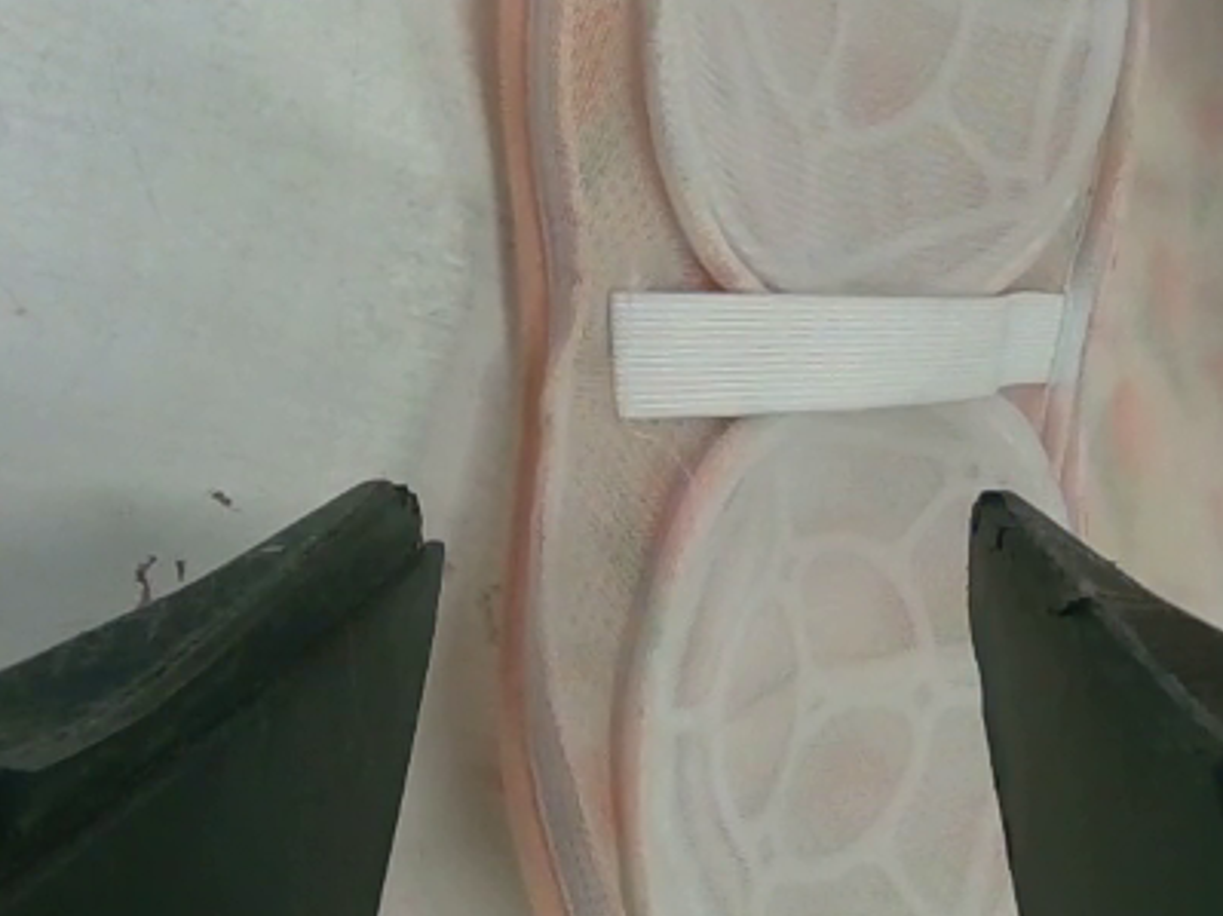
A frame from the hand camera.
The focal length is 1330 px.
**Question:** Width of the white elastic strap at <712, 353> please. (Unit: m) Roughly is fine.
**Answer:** approx. 0.02 meters

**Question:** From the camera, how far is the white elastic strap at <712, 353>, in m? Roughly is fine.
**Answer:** approx. 0.25 meters

